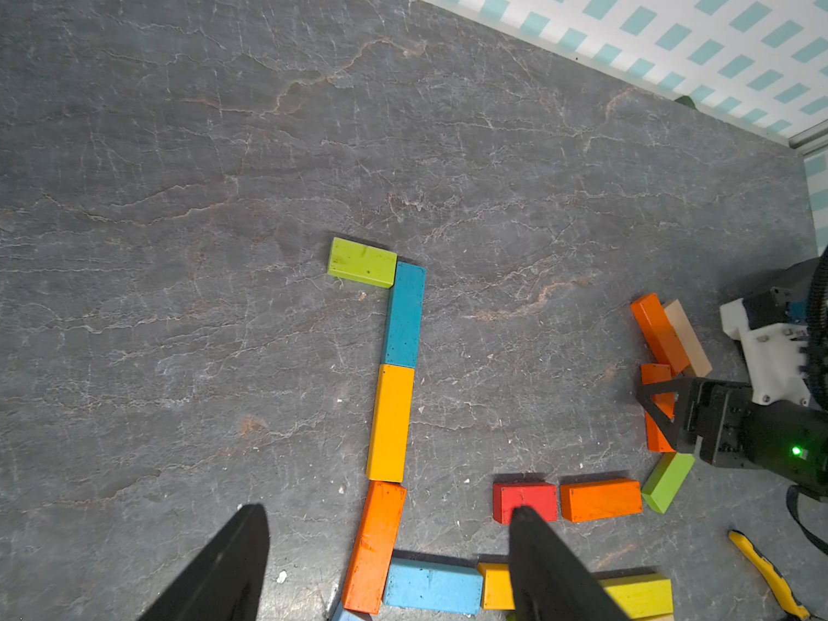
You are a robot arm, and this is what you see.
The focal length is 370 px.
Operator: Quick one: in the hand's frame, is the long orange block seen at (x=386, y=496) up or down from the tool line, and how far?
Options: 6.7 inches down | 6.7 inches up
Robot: 6.7 inches down
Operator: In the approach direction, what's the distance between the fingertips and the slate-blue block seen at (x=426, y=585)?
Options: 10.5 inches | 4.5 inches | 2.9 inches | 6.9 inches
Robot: 4.5 inches
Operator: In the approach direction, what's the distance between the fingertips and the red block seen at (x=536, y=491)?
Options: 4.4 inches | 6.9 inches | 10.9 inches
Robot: 6.9 inches
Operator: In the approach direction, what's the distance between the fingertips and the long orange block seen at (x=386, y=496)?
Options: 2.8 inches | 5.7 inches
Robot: 5.7 inches
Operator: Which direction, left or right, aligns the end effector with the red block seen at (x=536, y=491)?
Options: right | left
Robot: right
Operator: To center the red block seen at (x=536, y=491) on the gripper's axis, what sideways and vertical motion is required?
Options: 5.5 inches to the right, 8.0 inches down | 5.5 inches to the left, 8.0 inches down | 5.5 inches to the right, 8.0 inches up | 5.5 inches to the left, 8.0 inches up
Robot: 5.5 inches to the right, 8.0 inches down
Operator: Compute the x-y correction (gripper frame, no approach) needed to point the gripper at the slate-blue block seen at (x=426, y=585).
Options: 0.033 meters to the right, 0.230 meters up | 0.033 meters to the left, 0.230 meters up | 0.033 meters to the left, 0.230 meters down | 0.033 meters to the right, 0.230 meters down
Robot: 0.033 meters to the right, 0.230 meters down
